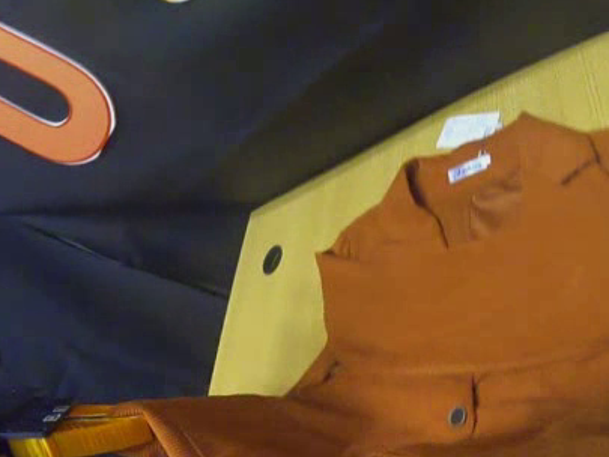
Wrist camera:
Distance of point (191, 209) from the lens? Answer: About 90.8 centimetres
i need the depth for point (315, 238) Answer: About 72.8 centimetres
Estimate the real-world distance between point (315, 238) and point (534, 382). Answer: About 45.4 centimetres
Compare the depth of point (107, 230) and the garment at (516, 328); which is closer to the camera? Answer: The garment at (516, 328)
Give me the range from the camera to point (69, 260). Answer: About 97.9 centimetres
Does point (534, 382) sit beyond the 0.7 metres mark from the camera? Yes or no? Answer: No
